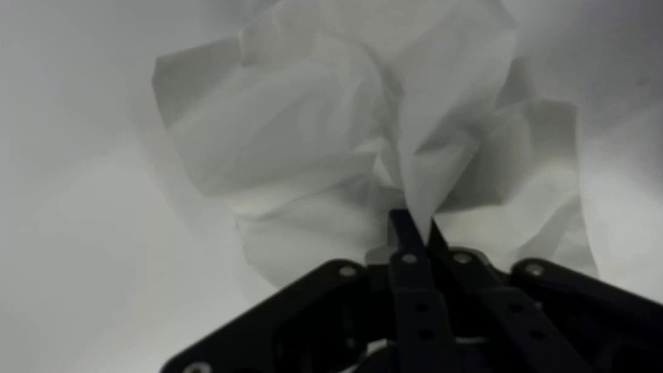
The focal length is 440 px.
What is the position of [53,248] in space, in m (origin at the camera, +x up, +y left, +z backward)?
(-0.027, 0.121, -0.194)

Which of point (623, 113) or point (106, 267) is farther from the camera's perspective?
point (106, 267)

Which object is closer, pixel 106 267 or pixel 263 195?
pixel 263 195

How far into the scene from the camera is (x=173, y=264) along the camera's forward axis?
18.9 cm

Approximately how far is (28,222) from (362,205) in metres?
0.14

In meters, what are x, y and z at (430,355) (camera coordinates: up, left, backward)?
(-0.031, -0.018, -0.082)

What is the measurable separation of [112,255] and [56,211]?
0.094 feet

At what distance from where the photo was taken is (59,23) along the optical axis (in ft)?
0.52

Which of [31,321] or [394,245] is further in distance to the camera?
[31,321]

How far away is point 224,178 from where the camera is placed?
0.536ft

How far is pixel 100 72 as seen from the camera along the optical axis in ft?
0.53

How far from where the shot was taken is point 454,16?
0.460 ft

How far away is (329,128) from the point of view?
0.502 feet

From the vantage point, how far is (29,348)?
0.22 m

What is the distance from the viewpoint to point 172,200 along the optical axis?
0.583 ft

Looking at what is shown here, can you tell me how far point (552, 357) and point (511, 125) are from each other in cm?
8.8

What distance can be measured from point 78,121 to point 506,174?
159 millimetres

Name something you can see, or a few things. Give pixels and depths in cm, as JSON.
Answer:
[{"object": "paper towel", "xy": [306, 137], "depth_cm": 15.5}]
